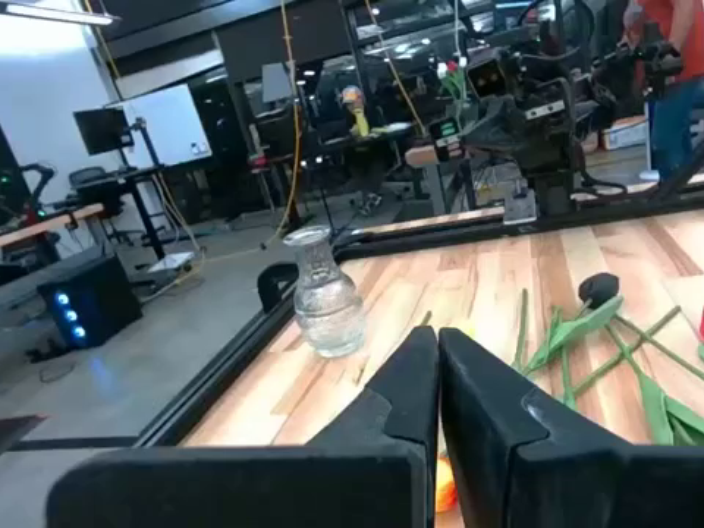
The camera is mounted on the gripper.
**Where, right or left, would the broad green leaf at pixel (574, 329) be in a top-bottom flipped copy of the picture?**
right

**If the camera rolled a full turn around its lens axis, which side of the image would the broad green leaf be on, right or left?**
right

